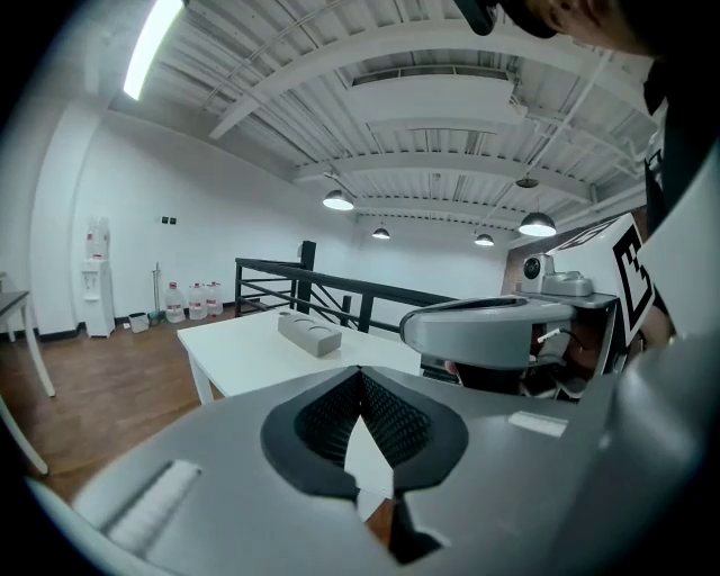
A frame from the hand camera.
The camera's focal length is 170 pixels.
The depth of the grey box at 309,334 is 0.55 metres.
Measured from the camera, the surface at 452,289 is 5.01 metres away.
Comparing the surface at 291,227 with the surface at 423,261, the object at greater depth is the surface at 423,261.
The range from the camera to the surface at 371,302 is 0.98 metres.
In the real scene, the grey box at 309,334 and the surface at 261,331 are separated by 0.25 metres, point to point.
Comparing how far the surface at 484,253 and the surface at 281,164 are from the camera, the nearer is the surface at 281,164.
